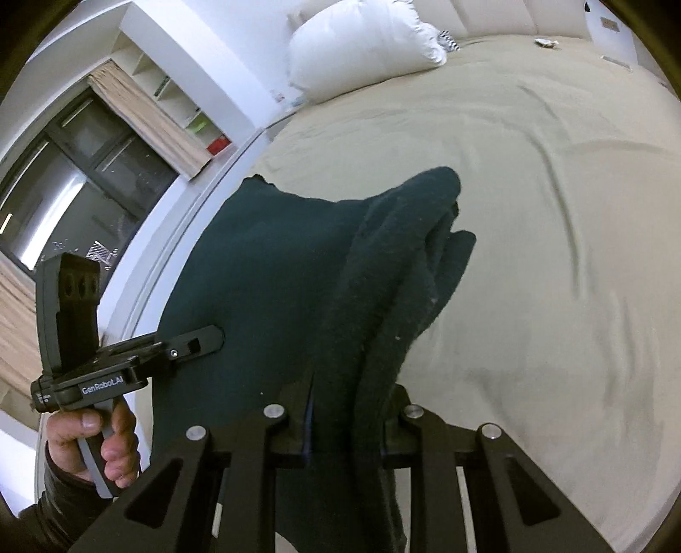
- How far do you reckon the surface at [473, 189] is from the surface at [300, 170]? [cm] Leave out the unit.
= 44.1
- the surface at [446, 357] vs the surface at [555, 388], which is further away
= surface at [446, 357]
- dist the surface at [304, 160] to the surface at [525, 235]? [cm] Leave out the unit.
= 56.7
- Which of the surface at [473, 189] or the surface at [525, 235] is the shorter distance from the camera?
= surface at [525, 235]
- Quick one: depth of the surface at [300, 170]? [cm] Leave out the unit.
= 59.6
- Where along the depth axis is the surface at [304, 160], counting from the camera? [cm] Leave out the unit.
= 62.0
